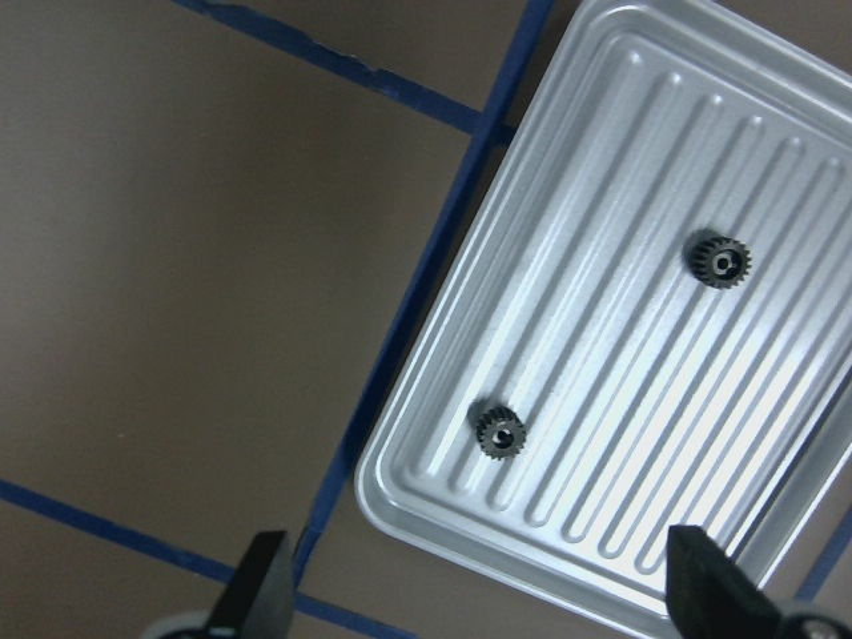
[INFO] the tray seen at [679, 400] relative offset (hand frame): 103 millimeters to the right / 7 millimeters up / 126 millimeters forward
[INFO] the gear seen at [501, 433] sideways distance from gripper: 21 millimeters to the right
